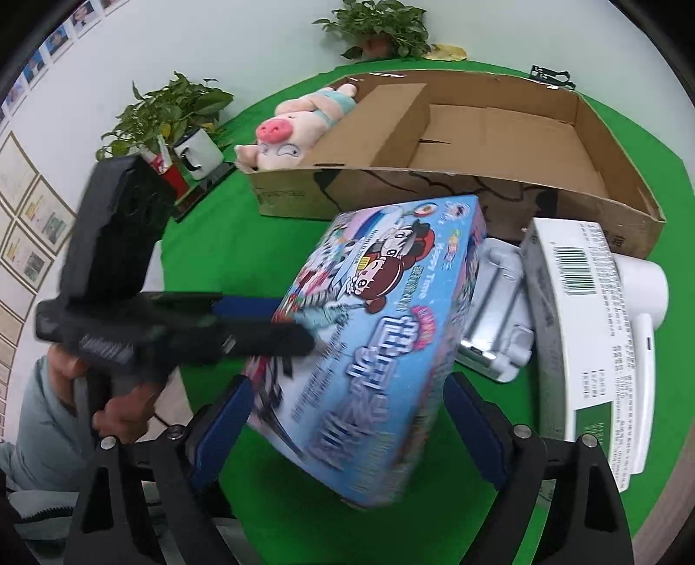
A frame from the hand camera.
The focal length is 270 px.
Question: Find the distance between the matte corrugated carton at pixel (499,144) and the camera. Reply in plain English.
Answer: Seen from the camera, the matte corrugated carton at pixel (499,144) lies at a depth of 25.6cm.

Question: Find the distance between the spot at pixel (372,520) and the camera. Reply in plain English.
Answer: Seen from the camera, the spot at pixel (372,520) lies at a depth of 12.2cm.

Question: Find the distance between the spot at pixel (378,379) and the camera. Reply in plain English.
Answer: Seen from the camera, the spot at pixel (378,379) lies at a depth of 11.7cm.

Question: Find the distance between the spot at pixel (260,377) and the camera. Reply in plain English.
Answer: Seen from the camera, the spot at pixel (260,377) lies at a depth of 15.3cm.

